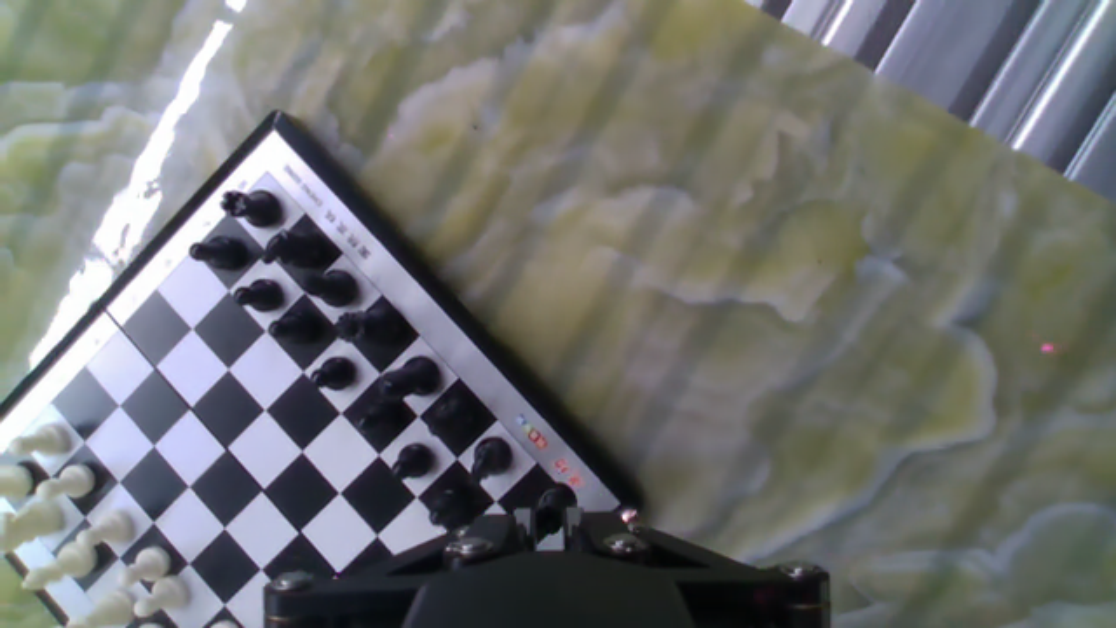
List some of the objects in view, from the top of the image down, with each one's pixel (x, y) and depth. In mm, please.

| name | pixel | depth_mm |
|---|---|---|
| black chess piece | [258, 208] | 308 |
| black chess piece | [302, 250] | 303 |
| black chess piece | [218, 252] | 309 |
| black chess piece | [337, 288] | 305 |
| black chess piece | [264, 295] | 309 |
| black chess piece | [300, 327] | 309 |
| black chess piece | [337, 374] | 307 |
| black chess piece | [419, 375] | 299 |
| white chess piece | [51, 438] | 328 |
| black and white chessboard | [234, 450] | 320 |
| black chess piece | [492, 456] | 295 |
| black chess piece | [414, 461] | 301 |
| white chess piece | [75, 480] | 324 |
| white chess piece | [16, 480] | 327 |
| white chess piece | [37, 518] | 324 |
| white chess piece | [115, 525] | 325 |
| white chess piece | [74, 559] | 325 |
| white chess piece | [150, 564] | 320 |
| white chess piece | [171, 592] | 319 |

